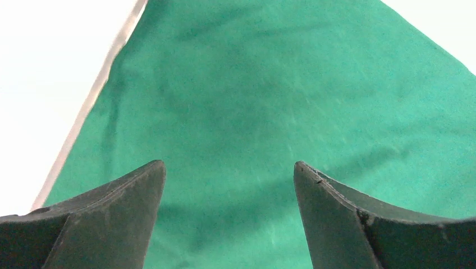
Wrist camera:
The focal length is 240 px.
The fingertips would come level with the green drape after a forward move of 9.2cm.
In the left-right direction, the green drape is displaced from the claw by 2.2cm right.
